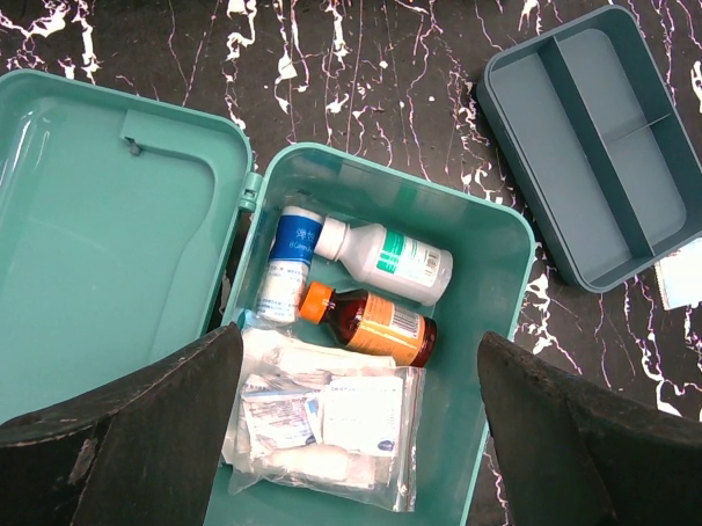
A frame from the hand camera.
To get the orange cap seen at (317, 296) to the position of the teal tray seen at (124, 188), move it in camera terms 107 mm left, 64 mm up and 62 mm back.
The gripper backs away from the white bottle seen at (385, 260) by moving to the left.
